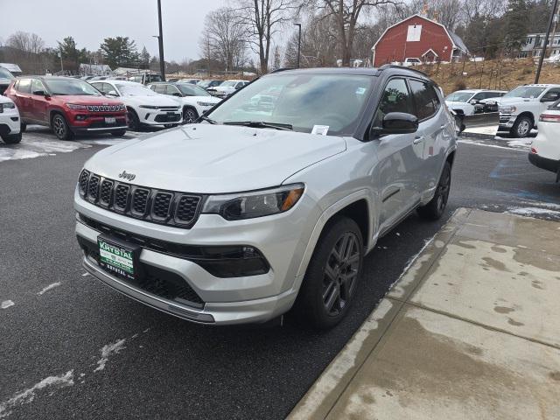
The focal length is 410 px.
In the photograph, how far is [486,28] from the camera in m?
54.9

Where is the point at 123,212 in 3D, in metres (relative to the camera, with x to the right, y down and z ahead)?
(-0.89, 0.01, 2.31)

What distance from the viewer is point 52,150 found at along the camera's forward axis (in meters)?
9.44

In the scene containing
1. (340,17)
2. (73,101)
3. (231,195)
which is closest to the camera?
(231,195)

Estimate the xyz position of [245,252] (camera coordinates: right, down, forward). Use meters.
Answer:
(-0.17, 0.21, 2.05)

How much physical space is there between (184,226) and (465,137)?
47.2 ft

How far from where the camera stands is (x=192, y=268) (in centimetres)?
205

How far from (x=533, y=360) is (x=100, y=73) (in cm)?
7490

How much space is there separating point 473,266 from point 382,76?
6.29ft

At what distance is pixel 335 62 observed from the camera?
4406 centimetres

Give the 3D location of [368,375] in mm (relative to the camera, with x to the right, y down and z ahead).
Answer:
(508, 949, 2322)

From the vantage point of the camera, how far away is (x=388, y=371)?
2359mm

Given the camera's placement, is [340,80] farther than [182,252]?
Yes

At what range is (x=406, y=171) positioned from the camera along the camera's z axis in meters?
3.58

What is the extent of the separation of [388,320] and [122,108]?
10.2 meters

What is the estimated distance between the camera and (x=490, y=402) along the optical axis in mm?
2137

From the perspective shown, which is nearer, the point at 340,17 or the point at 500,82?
the point at 500,82

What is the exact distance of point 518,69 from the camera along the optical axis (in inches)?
1211

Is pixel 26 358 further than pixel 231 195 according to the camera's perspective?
Yes

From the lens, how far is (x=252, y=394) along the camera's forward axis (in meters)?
2.21

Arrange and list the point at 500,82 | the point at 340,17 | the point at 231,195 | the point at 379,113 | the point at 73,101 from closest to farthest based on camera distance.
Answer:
1. the point at 231,195
2. the point at 379,113
3. the point at 73,101
4. the point at 500,82
5. the point at 340,17

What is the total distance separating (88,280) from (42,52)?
293ft

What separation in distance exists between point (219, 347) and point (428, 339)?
4.47 ft
